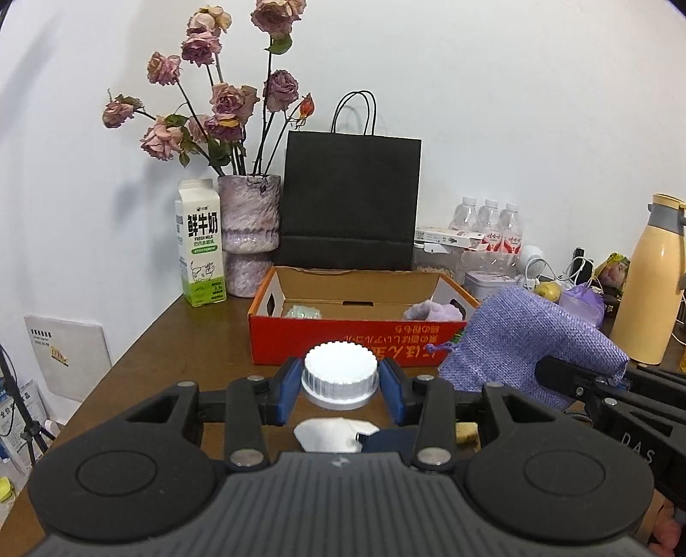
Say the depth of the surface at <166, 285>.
About 71.6 centimeters
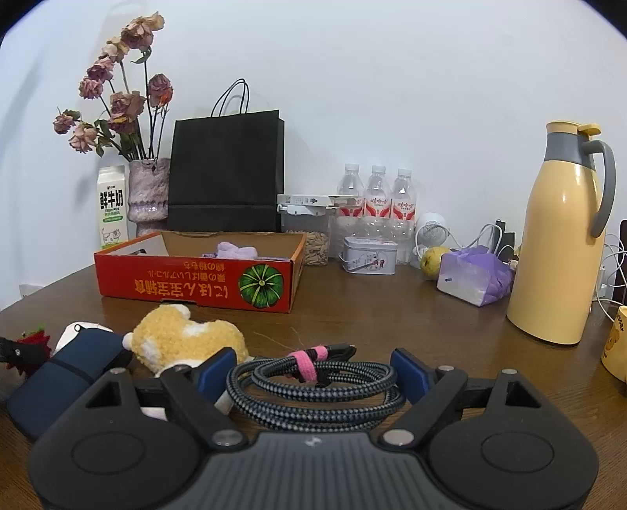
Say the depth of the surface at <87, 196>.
About 68.1 centimeters
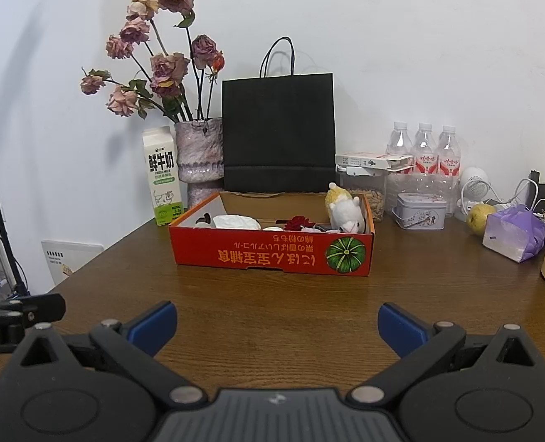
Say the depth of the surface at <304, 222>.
About 56.9 centimeters
